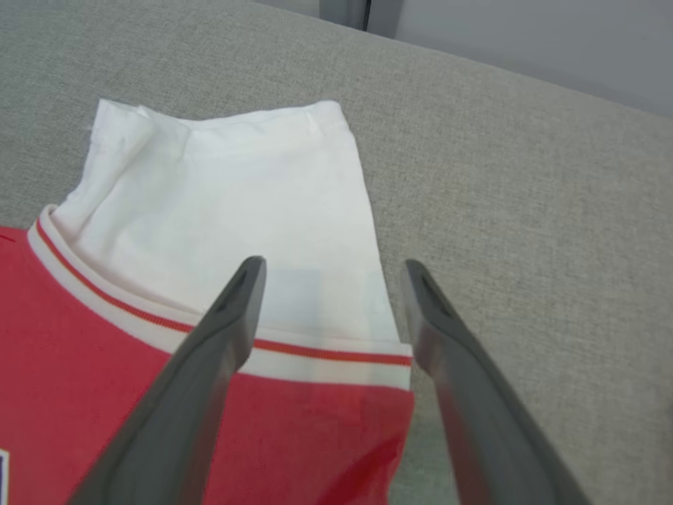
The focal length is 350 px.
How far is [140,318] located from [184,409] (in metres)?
0.082

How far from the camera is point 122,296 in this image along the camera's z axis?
5.19 inches

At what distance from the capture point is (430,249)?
0.490ft

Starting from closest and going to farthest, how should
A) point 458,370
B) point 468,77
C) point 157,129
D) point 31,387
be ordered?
point 458,370, point 31,387, point 157,129, point 468,77

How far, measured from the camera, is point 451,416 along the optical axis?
0.225 ft

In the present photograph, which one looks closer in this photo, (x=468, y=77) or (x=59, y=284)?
(x=59, y=284)

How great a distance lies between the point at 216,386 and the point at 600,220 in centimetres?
18.3

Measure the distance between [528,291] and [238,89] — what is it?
166 millimetres

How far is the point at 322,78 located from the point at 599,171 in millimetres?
152

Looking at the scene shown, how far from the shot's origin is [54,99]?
0.521 feet

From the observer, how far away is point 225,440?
0.398ft

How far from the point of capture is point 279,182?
15.2 centimetres

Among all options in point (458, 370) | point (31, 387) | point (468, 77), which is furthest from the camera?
point (468, 77)

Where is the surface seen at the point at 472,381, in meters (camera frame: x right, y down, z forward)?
(0.027, 0.025, 0.068)

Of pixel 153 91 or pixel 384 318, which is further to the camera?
pixel 153 91

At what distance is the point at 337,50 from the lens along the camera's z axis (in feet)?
0.625

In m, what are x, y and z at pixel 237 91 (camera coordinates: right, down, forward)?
(-0.049, -0.080, 0.170)

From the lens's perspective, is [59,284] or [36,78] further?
[36,78]

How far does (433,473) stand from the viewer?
0.124 metres

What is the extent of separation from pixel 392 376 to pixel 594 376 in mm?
86

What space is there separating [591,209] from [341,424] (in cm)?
15.3

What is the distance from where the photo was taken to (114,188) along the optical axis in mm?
140

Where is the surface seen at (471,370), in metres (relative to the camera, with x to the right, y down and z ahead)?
(0.027, 0.024, 0.069)
